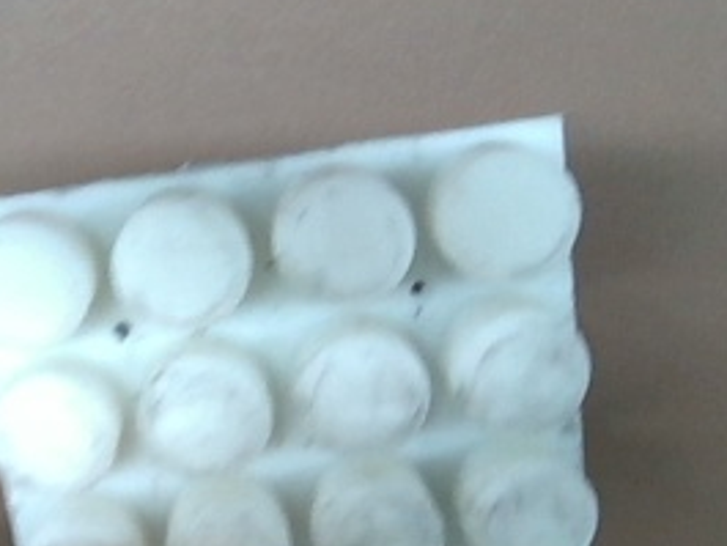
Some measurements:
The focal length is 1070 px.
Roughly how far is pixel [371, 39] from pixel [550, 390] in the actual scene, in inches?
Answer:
3.2 in
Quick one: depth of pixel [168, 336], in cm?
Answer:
22.1 cm
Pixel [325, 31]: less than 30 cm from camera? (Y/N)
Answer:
Y
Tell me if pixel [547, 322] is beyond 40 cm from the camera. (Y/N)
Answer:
N
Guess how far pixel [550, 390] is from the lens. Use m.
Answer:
0.224 m
